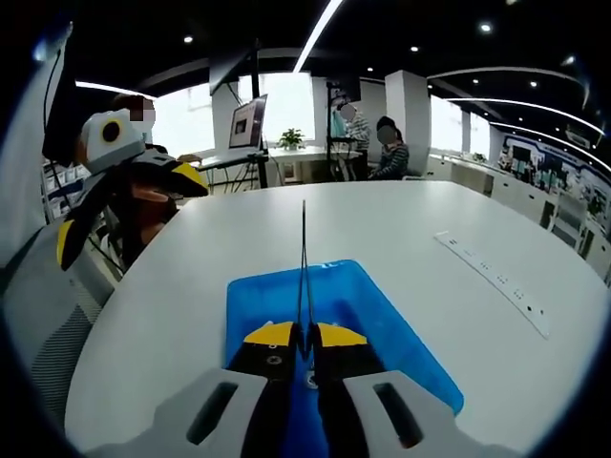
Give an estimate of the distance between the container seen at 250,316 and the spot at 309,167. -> 268.6 centimetres
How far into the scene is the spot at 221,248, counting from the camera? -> 32.0 centimetres
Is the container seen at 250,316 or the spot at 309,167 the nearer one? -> the container seen at 250,316
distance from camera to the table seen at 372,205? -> 48.5 centimetres
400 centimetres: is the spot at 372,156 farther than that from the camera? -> no
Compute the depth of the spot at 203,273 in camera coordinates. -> 25.8 centimetres
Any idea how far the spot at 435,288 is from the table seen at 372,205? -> 30.8 centimetres
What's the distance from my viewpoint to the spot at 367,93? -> 362.9 centimetres
